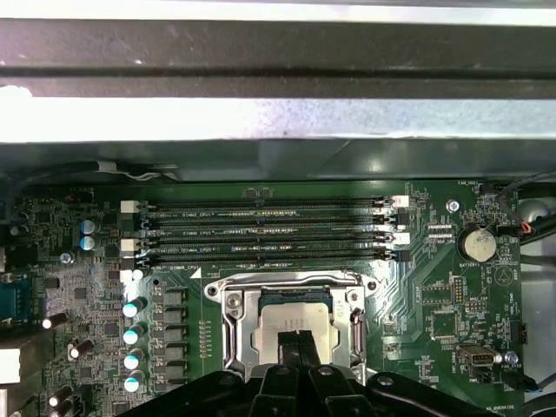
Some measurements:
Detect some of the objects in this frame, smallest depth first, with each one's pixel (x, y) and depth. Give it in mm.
1. green motherboard: [129, 268], 179 mm
2. cylindrical capacitor: [57, 398], 183 mm
3. cylindrical capacitor: [54, 321], 185 mm
4. cylindrical capacitor: [87, 243], 187 mm
5. cylindrical capacitor: [88, 227], 188 mm
6. cylindrical capacitor: [132, 384], 188 mm
7. cylindrical capacitor: [131, 336], 188 mm
8. cylindrical capacitor: [132, 360], 188 mm
9. cylindrical capacitor: [16, 230], 189 mm
10. cylindrical capacitor: [131, 308], 189 mm
11. cylindrical capacitor: [87, 345], 191 mm
12. metal CPU socket bracket: [256, 307], 194 mm
13. black cable: [500, 197], 208 mm
14. black cable: [542, 228], 222 mm
15. black cable: [545, 261], 230 mm

